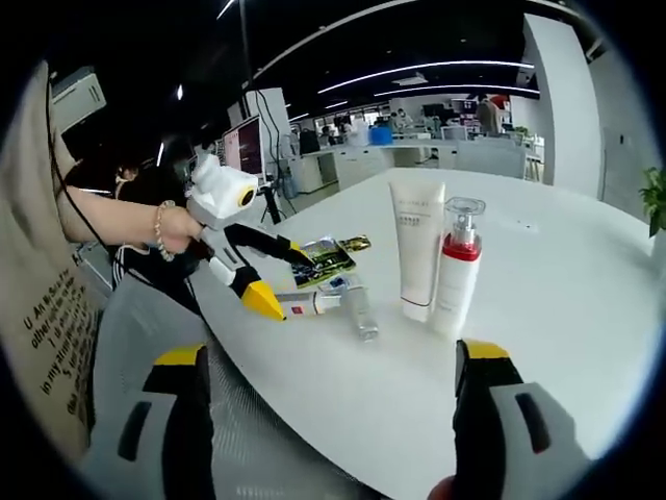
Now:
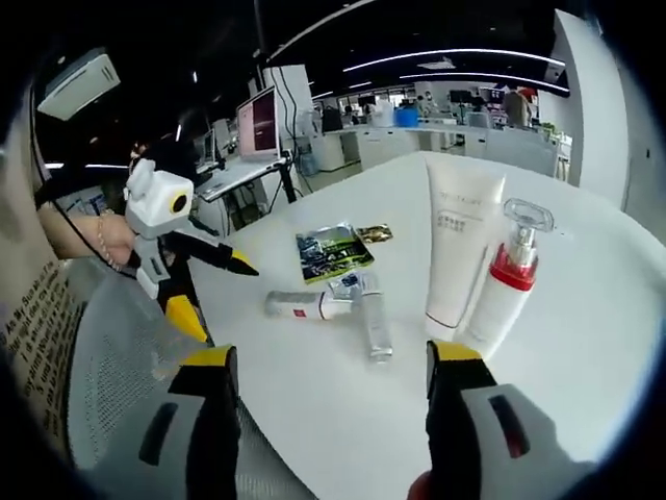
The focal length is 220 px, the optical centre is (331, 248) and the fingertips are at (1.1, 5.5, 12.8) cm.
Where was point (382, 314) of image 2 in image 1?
[367, 302]
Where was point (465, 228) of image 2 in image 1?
[420, 223]
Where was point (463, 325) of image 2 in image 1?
[434, 302]
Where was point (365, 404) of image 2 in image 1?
[360, 375]
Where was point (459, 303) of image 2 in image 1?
[426, 284]
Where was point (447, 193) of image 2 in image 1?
[404, 199]
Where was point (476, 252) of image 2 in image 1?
[430, 240]
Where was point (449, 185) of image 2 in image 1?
[404, 194]
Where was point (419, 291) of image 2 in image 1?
[395, 281]
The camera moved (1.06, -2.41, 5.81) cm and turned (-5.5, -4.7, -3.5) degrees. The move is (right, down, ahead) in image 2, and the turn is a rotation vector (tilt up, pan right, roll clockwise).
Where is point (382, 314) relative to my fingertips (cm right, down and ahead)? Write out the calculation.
Match in image 1: (367, 302)
Lens distortion: small
Corrected for the turn = (367, 302) rotated by (5.5, 4.7, 3.5) degrees = (382, 283)
Shift in y = 283 - 314 = -31 px
Pixels from centre = 283 - 248 = 35 px
Depth = (focal length * move down - pixels from centre * move ahead) / shift = (220 * (-2.41) - 35 * 5.81) / (-31) = (-530.2 - 203.35) / (-31) = -733.55 / (-31) = 23.7 cm
Right of the camera ~ 5.8 cm
Down from the camera ~ 7.4 cm
Offset = (right, down, depth) - fingertips = (5.8, 7.4, 23.7) - (1.1, 5.5, 12.8) = (4.7, 1.9, 10.9) cm
Between the fingers? no
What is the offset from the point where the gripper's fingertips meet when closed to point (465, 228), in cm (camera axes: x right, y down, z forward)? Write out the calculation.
Match in image 1: (420, 223)
Lens distortion: noticeable, but triangulation still works here
Corrected for the turn = (420, 223) rotated by (5.5, 4.7, 3.5) degrees = (445, 206)
Shift in y = 206 - 228 = -22 px
Pixels from centre = 206 - 248 = -42 px
Depth = (focal length * move down - pixels from centre * move ahead) / shift = (220 * (-2.41) - (-42) * 5.81) / (-22) = (-530.2 - (-244.02)) / (-22) = -286.18 / (-22) = 13.0 cm
Right of the camera ~ 9.2 cm
Down from the camera ~ -1.4 cm
Offset = (right, down, depth) - fingertips = (9.2, -1.4, 13.0) - (1.1, 5.5, 12.8) = (8.1, -6.9, 0.2) cm
Between the fingers? no
